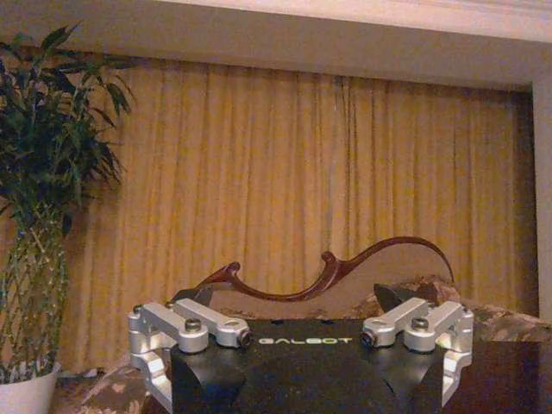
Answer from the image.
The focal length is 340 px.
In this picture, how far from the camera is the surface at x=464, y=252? 2.73 m
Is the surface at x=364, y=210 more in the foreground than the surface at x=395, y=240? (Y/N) N
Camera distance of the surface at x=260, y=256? 2.53 m
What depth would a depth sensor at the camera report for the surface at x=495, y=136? 2.84 m
